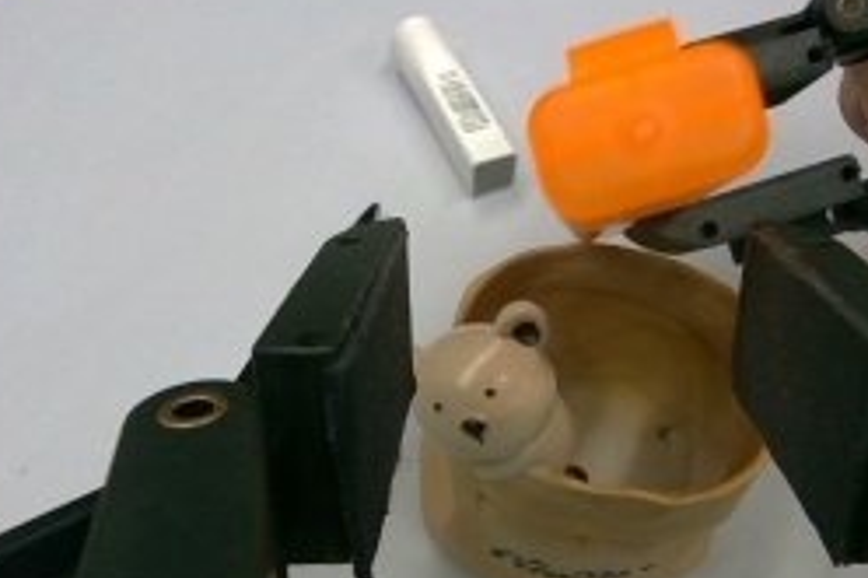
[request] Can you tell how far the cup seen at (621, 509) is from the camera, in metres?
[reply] 0.156 metres
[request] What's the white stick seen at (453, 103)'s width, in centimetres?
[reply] 2.3 centimetres
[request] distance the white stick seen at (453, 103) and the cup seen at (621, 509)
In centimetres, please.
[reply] 19.8 centimetres
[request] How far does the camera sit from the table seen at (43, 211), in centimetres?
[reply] 28.5 centimetres
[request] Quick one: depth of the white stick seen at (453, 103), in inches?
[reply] 11.9 inches
